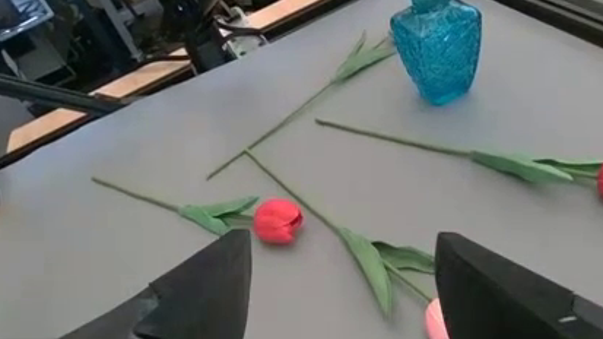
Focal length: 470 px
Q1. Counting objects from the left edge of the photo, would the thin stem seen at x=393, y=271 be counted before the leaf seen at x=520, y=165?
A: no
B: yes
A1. B: yes

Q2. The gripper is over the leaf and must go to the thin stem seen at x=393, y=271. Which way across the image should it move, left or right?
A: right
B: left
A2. B: left

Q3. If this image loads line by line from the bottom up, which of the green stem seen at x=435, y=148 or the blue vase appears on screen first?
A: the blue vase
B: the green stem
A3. B: the green stem

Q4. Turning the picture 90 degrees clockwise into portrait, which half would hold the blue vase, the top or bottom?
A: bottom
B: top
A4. A: bottom

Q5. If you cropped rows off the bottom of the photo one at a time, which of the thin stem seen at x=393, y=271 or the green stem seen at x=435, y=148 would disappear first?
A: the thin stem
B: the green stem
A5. A: the thin stem

